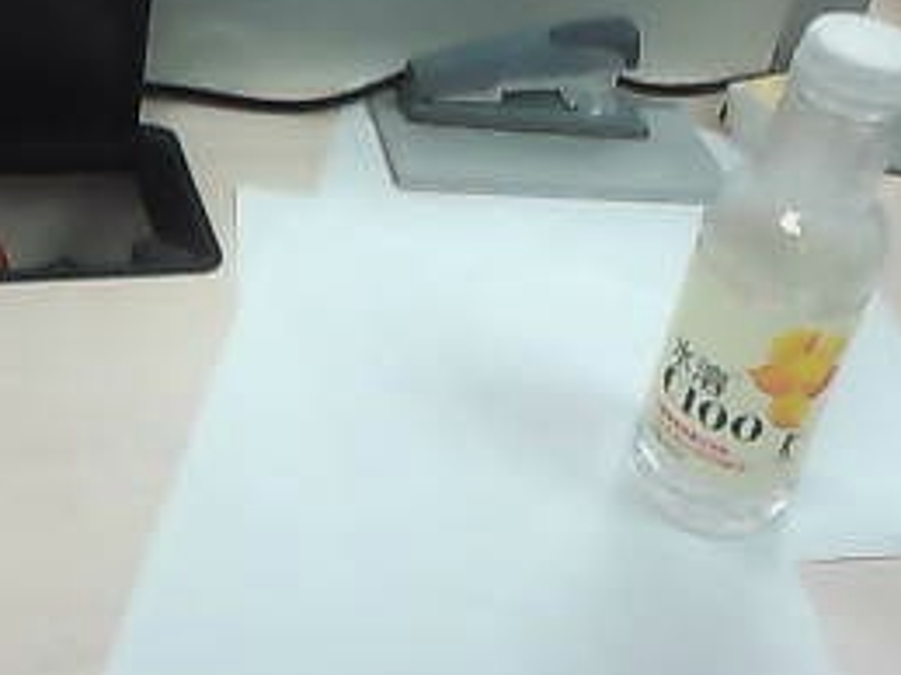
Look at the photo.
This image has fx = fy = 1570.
Would it be accurate to say the bottle near 791,245 is farther from the camera than the grey stapler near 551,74?

No

If you edit the photo so the grey stapler and the bottle near 791,245 trade places, would the bottle near 791,245 then be on the left or right of the grey stapler?

Left

First claim: the grey stapler is closer to the camera than the bottle near 791,245. Second claim: the bottle near 791,245 is closer to the camera than the grey stapler. Which should be accepted, the second claim or the first claim?

The second claim

To approach the bottle near 791,245 from the side facing the grey stapler, do I come in from the right or left, in the camera view?

Left

